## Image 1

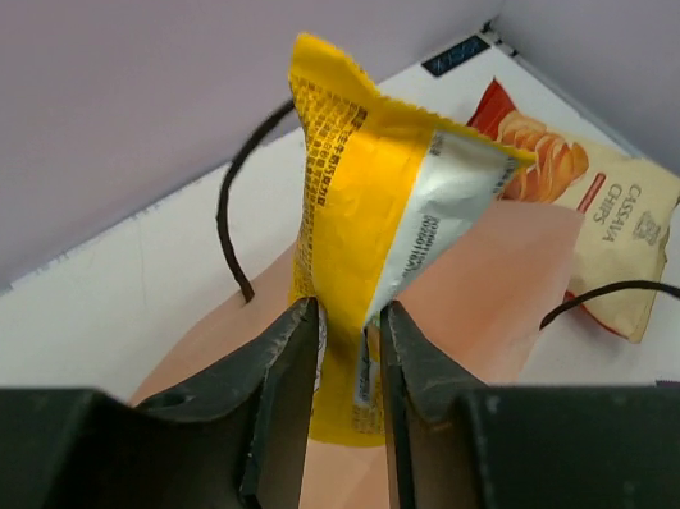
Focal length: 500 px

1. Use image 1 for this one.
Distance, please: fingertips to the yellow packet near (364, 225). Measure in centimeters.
3.7 centimetres
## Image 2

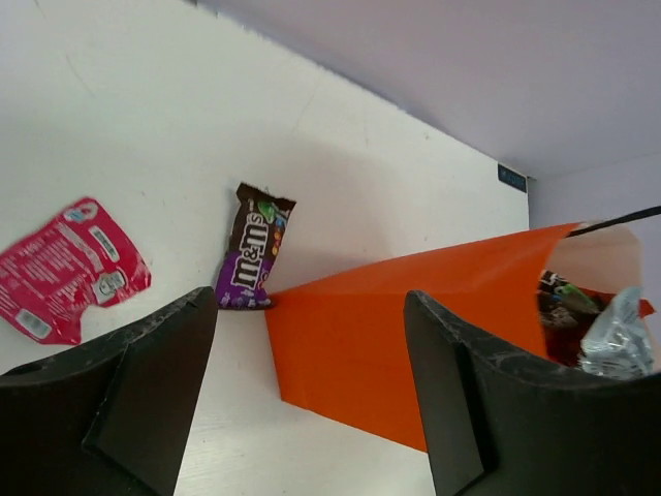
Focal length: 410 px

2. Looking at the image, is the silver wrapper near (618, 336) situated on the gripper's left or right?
right
